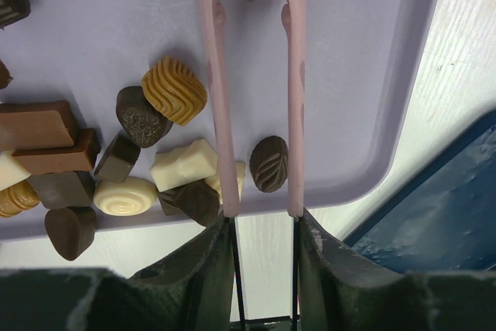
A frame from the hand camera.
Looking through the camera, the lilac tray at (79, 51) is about 145 millimetres away.
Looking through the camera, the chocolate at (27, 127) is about 149 millimetres away.
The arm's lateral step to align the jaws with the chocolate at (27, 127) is 117 millimetres left.
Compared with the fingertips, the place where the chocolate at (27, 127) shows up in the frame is higher.
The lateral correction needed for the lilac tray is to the left.
